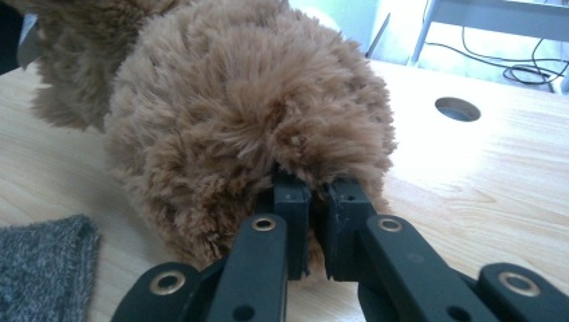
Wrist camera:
Q: Give me the depth of the surface at <169, 134>.
A. 0.096 m B. 0.218 m C. 0.144 m
A: A
Q: Which one's further back, the surface at <481, 99> or the surface at <550, 200>?
A. the surface at <550, 200> B. the surface at <481, 99>
A: B
Q: Can you tell how far the surface at <132, 278> is from the camera?
A. 0.414 m B. 0.191 m C. 0.902 m D. 0.088 m
A: B
